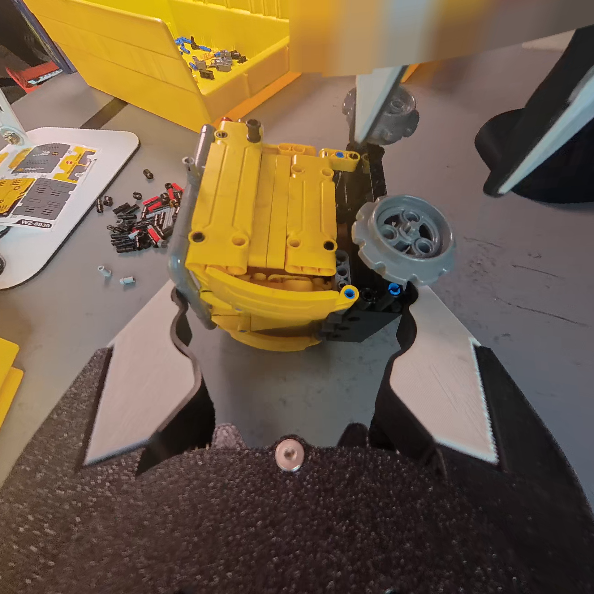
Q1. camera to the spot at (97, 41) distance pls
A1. 27.3 centimeters

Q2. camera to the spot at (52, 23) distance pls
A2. 29.7 centimeters

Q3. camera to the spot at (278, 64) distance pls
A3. 29.7 centimeters

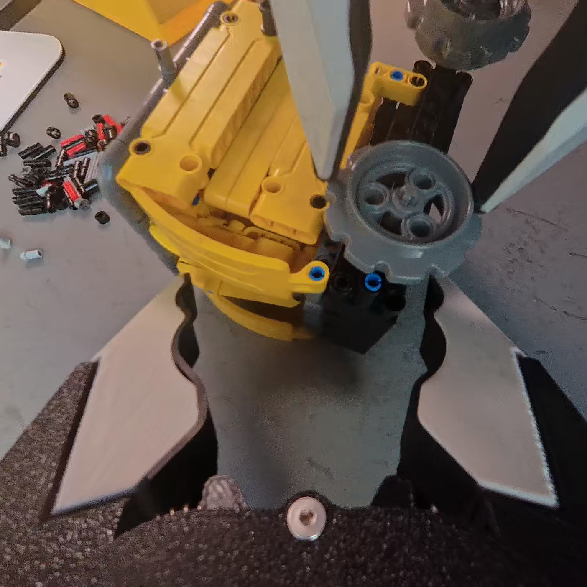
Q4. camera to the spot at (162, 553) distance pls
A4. 4.8 centimeters

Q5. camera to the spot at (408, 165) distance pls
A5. 8.5 centimeters

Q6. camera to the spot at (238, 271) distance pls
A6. 10.4 centimeters

